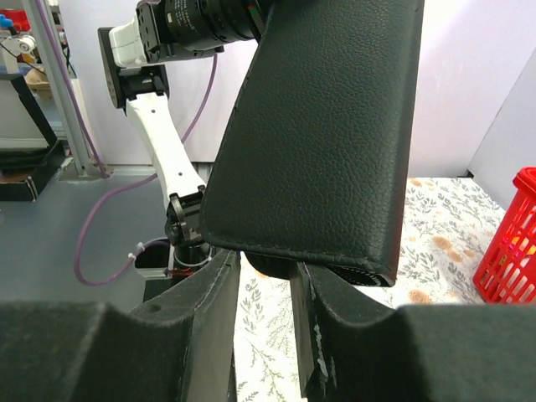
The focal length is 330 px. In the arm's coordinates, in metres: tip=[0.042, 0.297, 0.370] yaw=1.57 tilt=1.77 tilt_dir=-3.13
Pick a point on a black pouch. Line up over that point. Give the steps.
Black pouch: pixel (306, 188)
Where the gripper would land: (265, 247)
Error right in the picture ≈ 0.012 m
Error up in the picture ≈ -0.006 m, ignoring height (the point only appears above the landing spot because of the viewpoint)
Picture right, in the arm's axes = (cos(yaw), sin(yaw)) = (cos(1.57), sin(1.57)) = (0.001, 1.000)
Picture up, in the arm's axes = (-sin(yaw), cos(yaw)) = (-1.000, 0.001)
Move = error right × picture right + error up × picture up = 0.012 × (0.001, 1.000) + (-0.006) × (-1.000, 0.001) = (0.006, 0.012) m
New position = tip + move = (0.042, 0.297) + (0.006, 0.012) = (0.048, 0.309) m
Distance to move = √(0.006² + 0.012²) = 0.013 m
Lined up already (within 0.02 m)? 0.013 < 0.02, so yes
